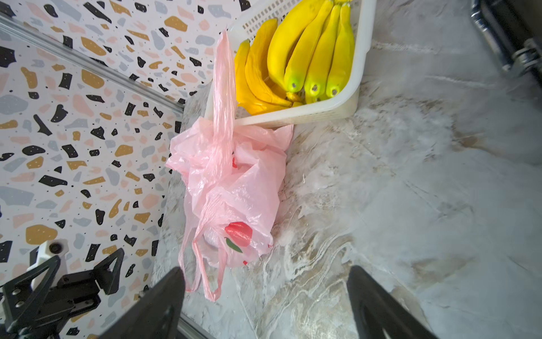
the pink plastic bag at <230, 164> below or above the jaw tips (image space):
above
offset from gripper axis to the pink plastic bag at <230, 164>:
6.6 centimeters left, 5.4 centimeters down
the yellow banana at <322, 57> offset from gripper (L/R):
7.6 centimeters right
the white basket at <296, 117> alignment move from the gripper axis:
3.9 centimeters right, 2.9 centimeters up
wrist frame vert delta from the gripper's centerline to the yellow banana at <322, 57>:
9.9 centimeters up
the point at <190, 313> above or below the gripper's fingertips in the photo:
below
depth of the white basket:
26.7 centimeters
